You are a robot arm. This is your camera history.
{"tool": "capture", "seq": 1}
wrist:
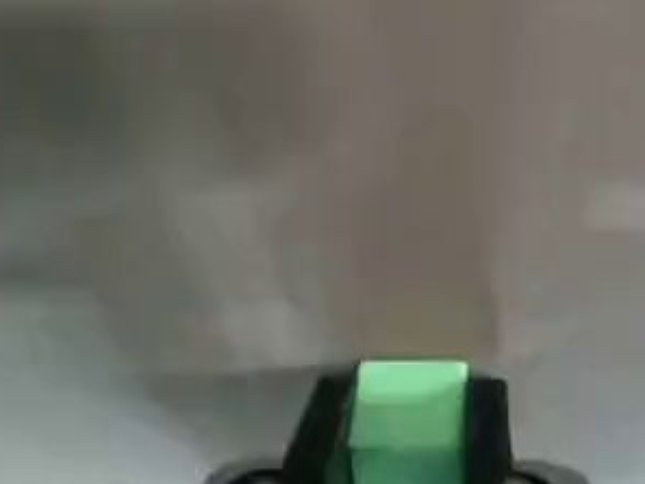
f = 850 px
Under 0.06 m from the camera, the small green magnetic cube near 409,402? no
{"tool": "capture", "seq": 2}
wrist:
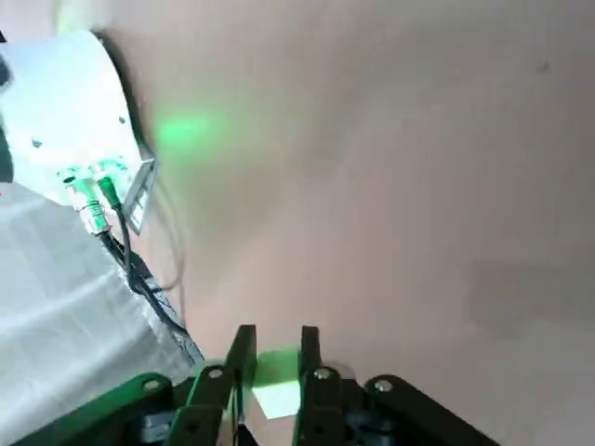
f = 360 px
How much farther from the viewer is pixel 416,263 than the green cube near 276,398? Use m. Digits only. 0.064
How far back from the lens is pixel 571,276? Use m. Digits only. 0.152
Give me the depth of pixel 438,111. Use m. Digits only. 0.167
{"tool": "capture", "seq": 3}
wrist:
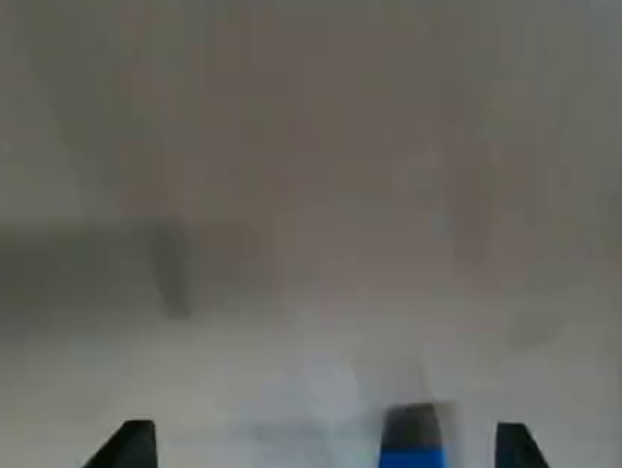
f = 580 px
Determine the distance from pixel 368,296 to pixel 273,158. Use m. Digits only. 0.043
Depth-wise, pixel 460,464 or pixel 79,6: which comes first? pixel 79,6
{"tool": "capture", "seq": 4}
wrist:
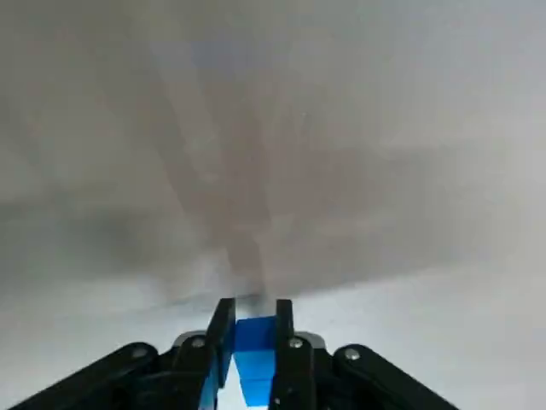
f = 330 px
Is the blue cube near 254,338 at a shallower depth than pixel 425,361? yes
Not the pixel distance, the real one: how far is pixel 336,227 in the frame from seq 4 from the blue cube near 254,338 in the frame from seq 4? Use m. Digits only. 0.062
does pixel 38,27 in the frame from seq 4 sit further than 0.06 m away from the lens yes
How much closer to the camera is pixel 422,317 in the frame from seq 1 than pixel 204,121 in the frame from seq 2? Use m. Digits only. 0.148
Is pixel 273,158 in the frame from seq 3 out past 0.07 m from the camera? yes
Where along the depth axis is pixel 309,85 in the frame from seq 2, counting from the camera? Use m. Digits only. 0.212
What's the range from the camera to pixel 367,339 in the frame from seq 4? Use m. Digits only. 0.190
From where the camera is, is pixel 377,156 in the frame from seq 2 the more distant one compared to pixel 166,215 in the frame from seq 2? no
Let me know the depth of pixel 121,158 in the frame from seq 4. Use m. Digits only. 0.136
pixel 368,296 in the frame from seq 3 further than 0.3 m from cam no
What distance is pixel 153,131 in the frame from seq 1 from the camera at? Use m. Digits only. 0.138
